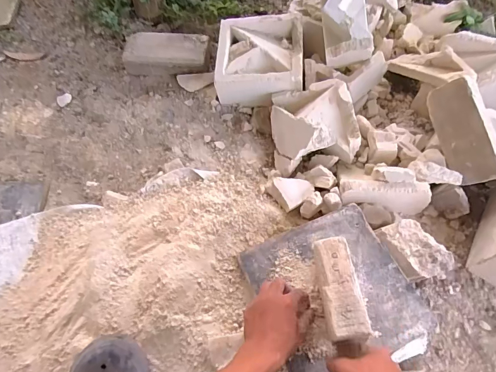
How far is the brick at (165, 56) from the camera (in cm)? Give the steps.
Opposite edges: (122, 54), (209, 54)
Physical span ≈ 22.7 cm
Span in pixels = 209 - 122 = 87 px
Focal length ≈ 360 px
Depth = focal length × physical span / span in pixels = 360 × 22.7 / 87 = 93.9 cm
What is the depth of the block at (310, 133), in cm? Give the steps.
Opposite edges: (272, 136), (356, 118)
Physical span ≈ 18.7 cm
Span in pixels = √((356 - 272)² + (136 - 118)²) = 86 px
Depth = focal length × physical span / span in pixels = 360 × 18.7 / 86 = 78.3 cm
